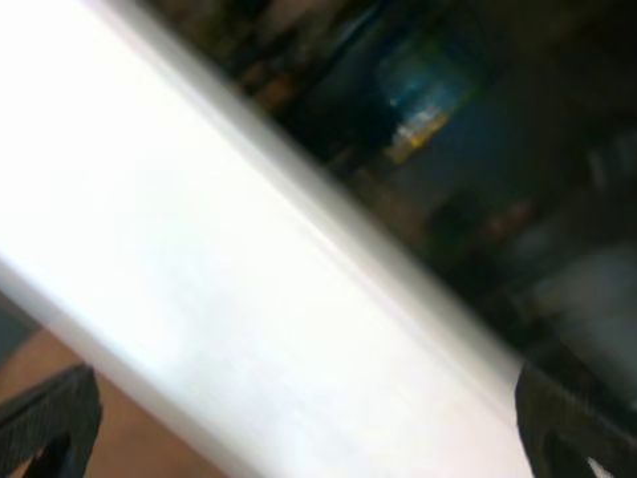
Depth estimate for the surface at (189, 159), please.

0.539 metres

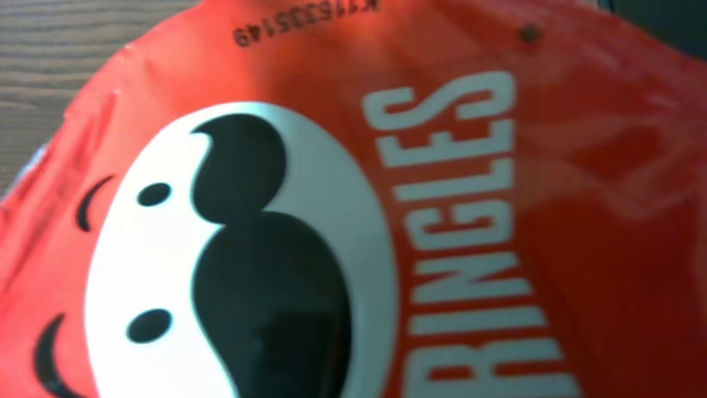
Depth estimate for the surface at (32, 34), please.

0.206 metres

